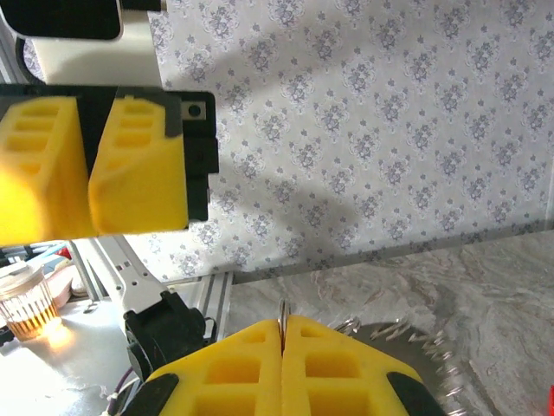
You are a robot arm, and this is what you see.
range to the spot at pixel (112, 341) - 0.589 meters
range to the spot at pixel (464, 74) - 0.629 meters
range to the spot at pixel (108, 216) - 0.093 meters
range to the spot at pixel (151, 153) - 0.106 meters
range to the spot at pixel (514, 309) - 0.501 meters
